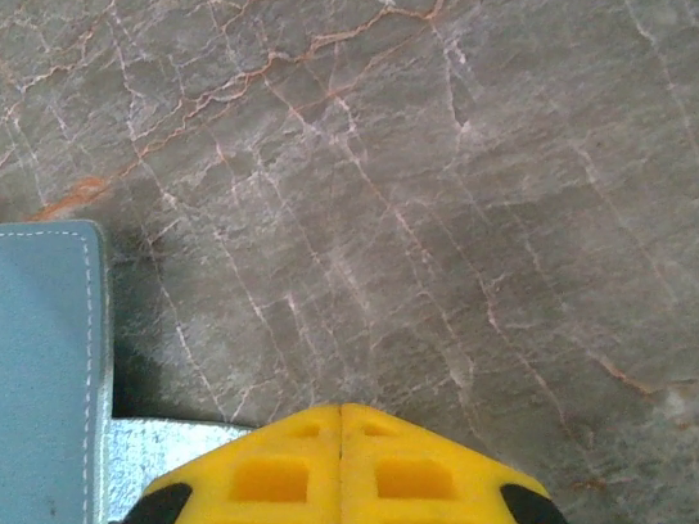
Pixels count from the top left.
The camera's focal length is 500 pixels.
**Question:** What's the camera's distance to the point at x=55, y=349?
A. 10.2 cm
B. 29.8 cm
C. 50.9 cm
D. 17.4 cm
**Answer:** A

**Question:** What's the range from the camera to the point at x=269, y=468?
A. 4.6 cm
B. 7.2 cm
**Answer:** B

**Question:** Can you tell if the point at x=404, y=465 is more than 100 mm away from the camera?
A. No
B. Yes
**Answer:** A

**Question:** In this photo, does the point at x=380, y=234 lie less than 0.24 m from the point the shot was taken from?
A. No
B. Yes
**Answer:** B

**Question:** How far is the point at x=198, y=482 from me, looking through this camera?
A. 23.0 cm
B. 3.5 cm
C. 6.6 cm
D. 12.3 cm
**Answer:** C

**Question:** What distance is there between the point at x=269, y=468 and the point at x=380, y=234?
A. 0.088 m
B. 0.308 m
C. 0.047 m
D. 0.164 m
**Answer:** C

